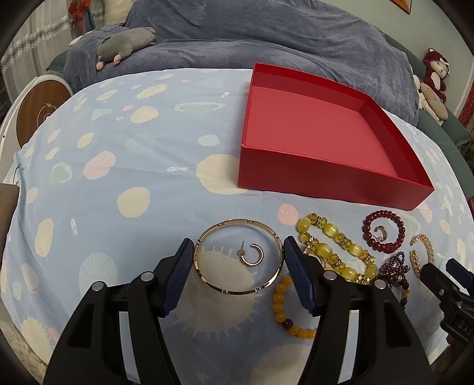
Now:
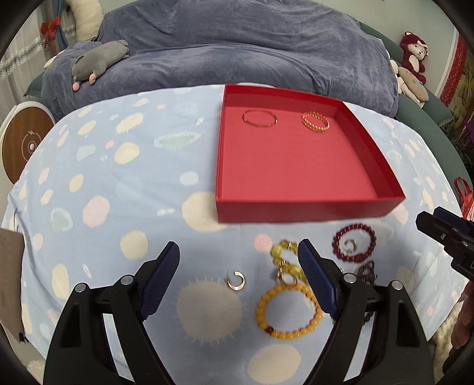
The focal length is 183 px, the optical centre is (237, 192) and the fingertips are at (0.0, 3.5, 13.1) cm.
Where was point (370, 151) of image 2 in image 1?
[397, 142]
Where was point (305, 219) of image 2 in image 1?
[334, 197]
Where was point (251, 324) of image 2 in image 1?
[265, 314]
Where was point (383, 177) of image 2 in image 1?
[410, 168]
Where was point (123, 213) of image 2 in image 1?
[128, 167]
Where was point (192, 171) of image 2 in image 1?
[213, 134]
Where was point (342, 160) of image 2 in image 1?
[369, 149]
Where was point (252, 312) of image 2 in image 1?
[268, 299]
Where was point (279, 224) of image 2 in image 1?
[306, 197]
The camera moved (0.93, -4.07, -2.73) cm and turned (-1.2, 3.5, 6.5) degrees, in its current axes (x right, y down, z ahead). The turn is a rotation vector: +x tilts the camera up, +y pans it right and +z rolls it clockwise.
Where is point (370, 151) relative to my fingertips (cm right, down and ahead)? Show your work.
Match in image 1: (397, 142)
Lens distortion: too large to triangulate
Depth by eye: about 23.4 cm
Right of the camera: about 21.7 cm
Down from the camera: about -6.7 cm
From the fingertips = (right, down, depth) - fingertips = (21.7, -6.7, 23.4) - (0.0, 3.5, 13.1) = (21.7, -10.2, 10.3) cm
Between the fingers? no
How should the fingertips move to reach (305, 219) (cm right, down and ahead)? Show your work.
Match in image 1: (334, 197)
Lens distortion: too large to triangulate
Depth by eye: about 18.8 cm
Right of the camera: about 7.4 cm
Down from the camera: about 3.0 cm
From the fingertips = (right, down, depth) - fingertips = (7.4, 3.0, 18.8) - (0.0, 3.5, 13.1) = (7.4, -0.5, 5.7) cm
Between the fingers? no
